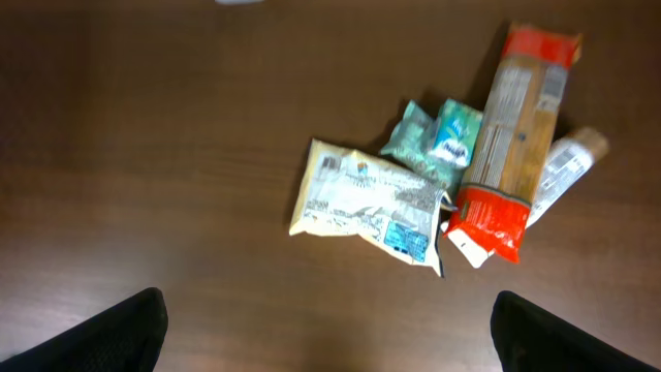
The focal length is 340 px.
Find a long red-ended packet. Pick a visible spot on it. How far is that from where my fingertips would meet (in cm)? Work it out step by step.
Where the fingertips would meet: pixel (326, 307), depth ≈ 9.5 cm
Long red-ended packet: pixel (522, 123), depth ≈ 40.3 cm
Forward = object depth − fingertip depth = 40.3 − 9.5 = 30.8 cm
Right of the fingertips ≈ 23.6 cm
Down from the fingertips ≈ -10.9 cm
Straight-line distance = √(forward² + right² + down²) = √(30.8² + 23.6² + (-10.9)²) = 40.3 cm
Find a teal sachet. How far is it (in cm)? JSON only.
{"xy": [439, 131], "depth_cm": 41.2}
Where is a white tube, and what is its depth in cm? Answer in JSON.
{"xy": [570, 163], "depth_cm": 39.7}
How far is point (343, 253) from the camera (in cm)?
46.8
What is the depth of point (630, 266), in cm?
41.8
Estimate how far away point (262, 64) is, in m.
0.517
